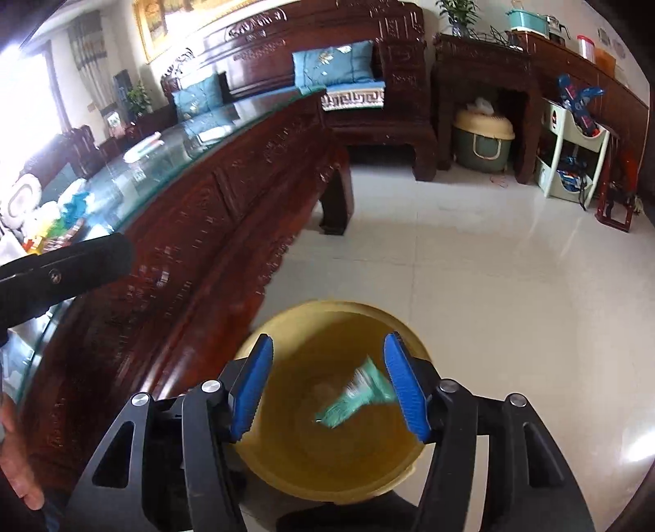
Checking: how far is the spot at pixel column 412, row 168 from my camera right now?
The depth is 42.1 inches.
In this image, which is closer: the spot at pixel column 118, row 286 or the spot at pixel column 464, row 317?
The spot at pixel column 118, row 286, I think.
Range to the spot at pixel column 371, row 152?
Somewhere near 51.8 inches.
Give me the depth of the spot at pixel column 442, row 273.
The spot at pixel column 442, row 273 sits about 28.1 inches away.
